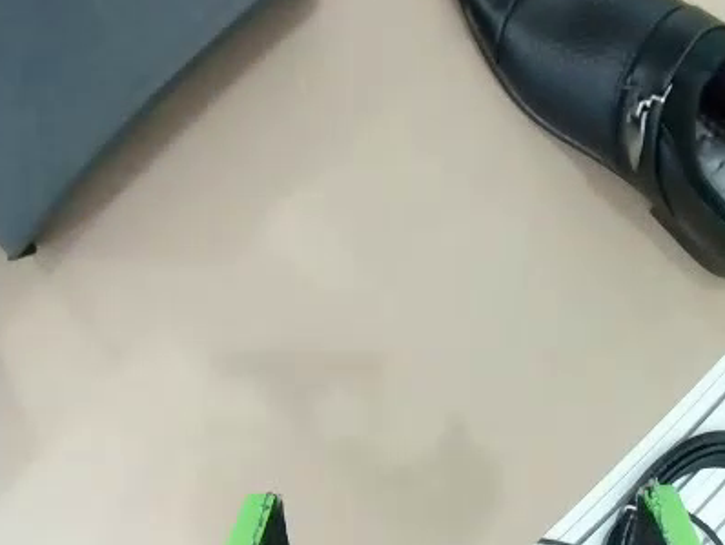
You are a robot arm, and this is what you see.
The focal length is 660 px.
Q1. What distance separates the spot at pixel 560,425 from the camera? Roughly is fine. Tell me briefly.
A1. Estimated at 345 millimetres.

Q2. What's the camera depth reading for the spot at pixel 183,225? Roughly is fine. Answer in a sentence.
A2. It's roughly 353 millimetres from the lens.

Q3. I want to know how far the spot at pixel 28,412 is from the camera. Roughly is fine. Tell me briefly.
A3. 352 millimetres or so.

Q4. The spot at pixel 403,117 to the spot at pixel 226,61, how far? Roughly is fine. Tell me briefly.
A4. 105 millimetres or so.

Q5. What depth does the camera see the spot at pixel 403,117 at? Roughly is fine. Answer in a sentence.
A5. It's 353 millimetres away.

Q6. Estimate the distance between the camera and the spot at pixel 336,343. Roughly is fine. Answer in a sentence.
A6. That's 349 millimetres.

